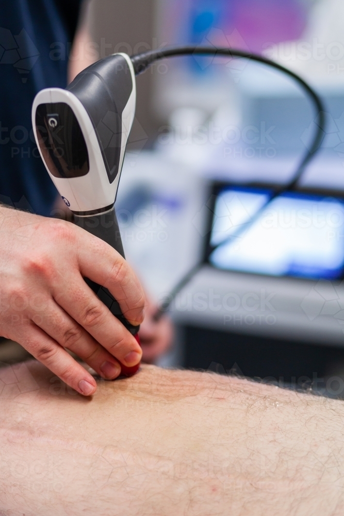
length (the white casing of device at pixel (97, 175)) (cm): 10.7
the white casing of device at pixel (97, 175) grip opening (cm): 5.7
the black grip of handpiece at pixel (113, 240) real width (cm): 3.3
the black grip of handpiece at pixel (113, 240) depth value (cm): 39.3
camera depth of the white casing of device at pixel (97, 175) (cm): 35.6
